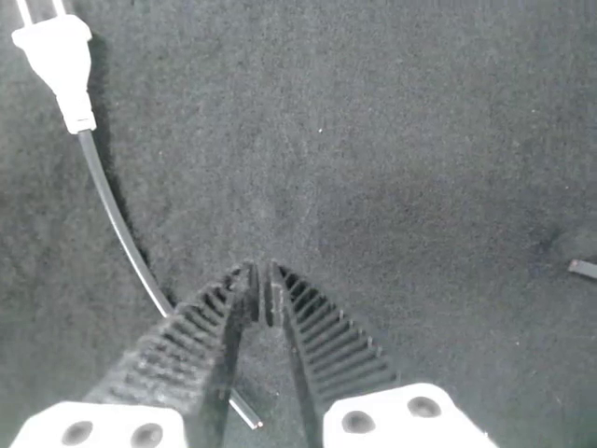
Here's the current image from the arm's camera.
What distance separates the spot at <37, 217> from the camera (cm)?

16.3

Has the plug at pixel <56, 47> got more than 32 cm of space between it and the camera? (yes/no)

no

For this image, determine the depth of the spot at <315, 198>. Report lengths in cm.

15.6

